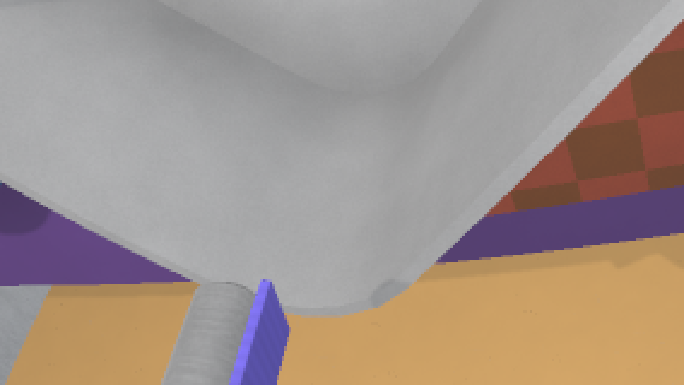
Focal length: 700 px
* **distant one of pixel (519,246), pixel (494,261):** pixel (494,261)
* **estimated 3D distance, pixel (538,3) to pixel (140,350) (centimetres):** 71.6
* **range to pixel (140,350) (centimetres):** 75.9
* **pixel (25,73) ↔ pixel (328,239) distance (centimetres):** 8.7
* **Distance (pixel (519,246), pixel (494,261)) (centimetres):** 41.6
